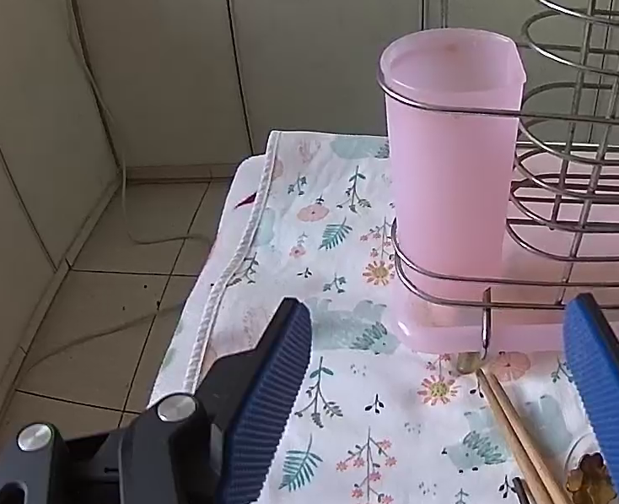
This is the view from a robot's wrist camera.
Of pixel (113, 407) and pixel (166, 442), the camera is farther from pixel (113, 407).
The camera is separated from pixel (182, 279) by 1.05 m.
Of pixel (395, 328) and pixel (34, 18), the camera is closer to pixel (395, 328).
